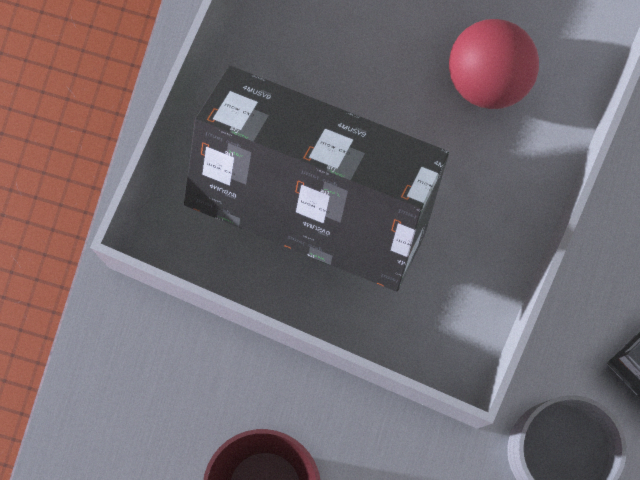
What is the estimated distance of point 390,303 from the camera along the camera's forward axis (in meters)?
1.369

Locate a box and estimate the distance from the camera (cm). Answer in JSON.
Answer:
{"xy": [313, 177], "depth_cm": 123.0}

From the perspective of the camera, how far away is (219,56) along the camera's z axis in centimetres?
139.4

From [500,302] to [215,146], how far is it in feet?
0.869

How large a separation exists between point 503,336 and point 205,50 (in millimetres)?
307

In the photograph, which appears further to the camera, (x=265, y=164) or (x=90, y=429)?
(x=90, y=429)

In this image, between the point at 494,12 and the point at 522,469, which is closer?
the point at 522,469

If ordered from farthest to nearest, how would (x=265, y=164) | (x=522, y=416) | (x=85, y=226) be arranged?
1. (x=85, y=226)
2. (x=522, y=416)
3. (x=265, y=164)

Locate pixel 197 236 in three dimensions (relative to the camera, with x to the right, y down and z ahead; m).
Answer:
(-0.092, -0.003, 1.376)

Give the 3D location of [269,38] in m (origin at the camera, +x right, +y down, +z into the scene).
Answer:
(-0.038, -0.154, 1.396)

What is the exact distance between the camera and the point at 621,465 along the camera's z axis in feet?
4.193

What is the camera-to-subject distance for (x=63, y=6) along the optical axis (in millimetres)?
2029

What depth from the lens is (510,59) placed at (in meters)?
1.328

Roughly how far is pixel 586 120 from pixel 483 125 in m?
0.078

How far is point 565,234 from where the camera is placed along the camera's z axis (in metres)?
1.258

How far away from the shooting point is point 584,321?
1371mm

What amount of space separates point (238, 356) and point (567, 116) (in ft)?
1.010

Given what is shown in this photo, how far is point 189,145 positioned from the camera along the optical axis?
1.385m
